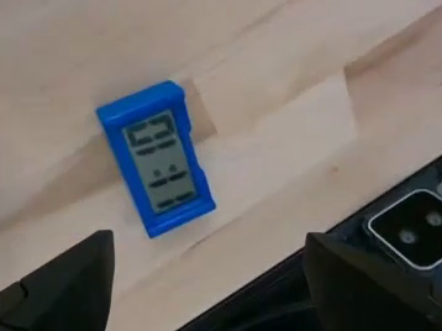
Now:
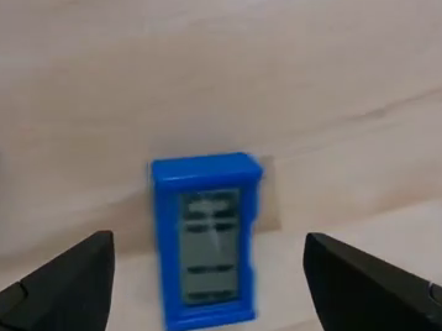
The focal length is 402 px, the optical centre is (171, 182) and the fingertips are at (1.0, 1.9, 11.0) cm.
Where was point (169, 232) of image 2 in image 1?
[127, 160]
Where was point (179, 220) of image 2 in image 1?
[130, 148]
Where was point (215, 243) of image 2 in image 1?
[165, 159]
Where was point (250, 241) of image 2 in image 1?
[192, 149]
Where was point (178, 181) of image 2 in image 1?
[120, 119]
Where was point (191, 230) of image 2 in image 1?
[142, 153]
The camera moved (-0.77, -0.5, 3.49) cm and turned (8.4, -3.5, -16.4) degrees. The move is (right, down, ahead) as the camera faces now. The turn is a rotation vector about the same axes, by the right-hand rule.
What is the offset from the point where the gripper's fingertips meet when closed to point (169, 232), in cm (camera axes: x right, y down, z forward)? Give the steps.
In image 1: (127, 160)
Lens distortion: small
With the camera's turn undone = (127, 160) rotated by (-8.4, 3.5, 16.4) degrees = (151, 210)
Disparity in y = 210 - 232 = -22 px
Pixels from centre = 210 - 182 = 28 px
Depth = (focal length · move down - pixels from centre · move ahead) / disparity = (402 · (-0.5) - 28 · 3.49) / (-22) = (-201 - 97.72) / (-22) = -298.72 / (-22) = 13.6 cm
Right of the camera = (x - centre x) · depth / focal length = (169 - 171) · 13.6 / 402 = -0.1 cm
Down from the camera = (y - centre y) · depth / focal length = (232 - 182) · 13.6 / 402 = 1.7 cm
From the fingertips = (right, down, depth) - fingertips = (-0.1, 1.7, 13.6) - (1.0, 1.9, 11.0) = (-1.1, -0.2, 2.6) cm
Would closing now pinch that exact spot? no
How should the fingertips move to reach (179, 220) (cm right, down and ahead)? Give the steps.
In image 1: (130, 148)
Lens distortion: small
With the camera's turn undone = (130, 148) rotated by (-8.4, 3.5, 16.4) degrees = (157, 200)
Disparity in x = 157 - 179 = -22 px
Pixels from centre = 157 - 171 = -14 px
Depth = (focal length · move right - pixels from centre · move ahead) / disparity = (402 · (-0.77) - (-14) · 3.49) / (-22) = (-309.54 - (-48.86)) / (-22) = -260.68 / (-22) = 11.8 cm
Right of the camera = (x - centre x) · depth / focal length = (179 - 171) · 11.8 / 402 = 0.2 cm
Down from the camera = (y - centre y) · depth / focal length = (220 - 182) · 11.8 / 402 = 1.1 cm
From the fingertips = (right, down, depth) - fingertips = (0.2, 1.1, 11.8) - (1.0, 1.9, 11.0) = (-0.8, -0.8, 0.8) cm
Would closing now pinch that exact spot? maybe
